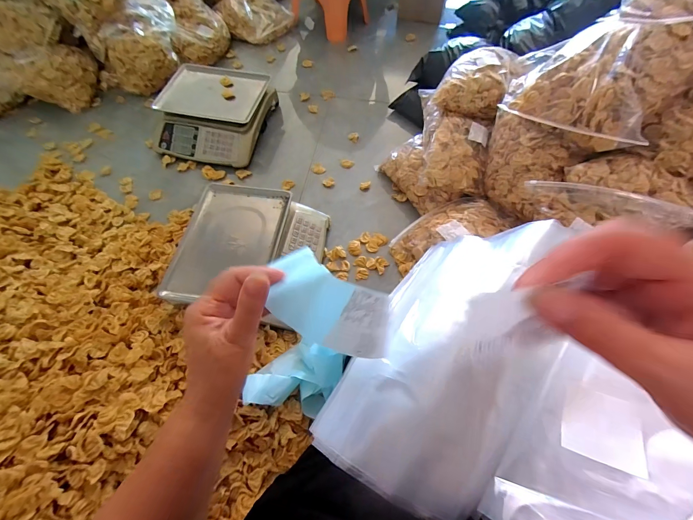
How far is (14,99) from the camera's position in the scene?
1.129 m

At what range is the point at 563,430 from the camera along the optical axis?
275mm

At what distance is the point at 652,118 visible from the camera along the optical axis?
25.44 inches

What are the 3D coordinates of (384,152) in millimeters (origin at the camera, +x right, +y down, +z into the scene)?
(125, -356, 1008)

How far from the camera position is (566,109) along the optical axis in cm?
65.5

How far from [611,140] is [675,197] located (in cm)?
16.5

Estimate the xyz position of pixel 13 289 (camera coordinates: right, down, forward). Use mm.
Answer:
(-801, 71, 732)

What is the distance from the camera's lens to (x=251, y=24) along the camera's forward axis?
127.3cm

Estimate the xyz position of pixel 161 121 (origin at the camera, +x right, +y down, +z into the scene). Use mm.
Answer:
(-617, -464, 1017)

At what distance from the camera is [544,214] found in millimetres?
709

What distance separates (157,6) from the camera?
1105 mm

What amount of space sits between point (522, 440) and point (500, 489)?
0.048 meters

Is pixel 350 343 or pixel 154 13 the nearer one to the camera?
pixel 350 343

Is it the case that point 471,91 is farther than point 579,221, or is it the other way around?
point 471,91

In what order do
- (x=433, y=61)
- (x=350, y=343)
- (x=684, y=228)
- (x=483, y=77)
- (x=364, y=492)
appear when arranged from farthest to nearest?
(x=433, y=61) > (x=483, y=77) > (x=684, y=228) > (x=364, y=492) > (x=350, y=343)

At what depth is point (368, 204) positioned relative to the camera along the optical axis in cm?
93.7

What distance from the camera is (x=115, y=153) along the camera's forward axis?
105.2 centimetres

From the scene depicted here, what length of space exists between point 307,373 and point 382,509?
0.392 meters

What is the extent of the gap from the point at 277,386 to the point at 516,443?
481 mm

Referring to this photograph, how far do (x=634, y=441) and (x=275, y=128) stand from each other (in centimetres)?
121.3

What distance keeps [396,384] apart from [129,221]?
0.956m

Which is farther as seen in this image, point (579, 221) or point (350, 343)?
point (579, 221)

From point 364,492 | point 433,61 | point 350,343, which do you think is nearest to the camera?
point 350,343
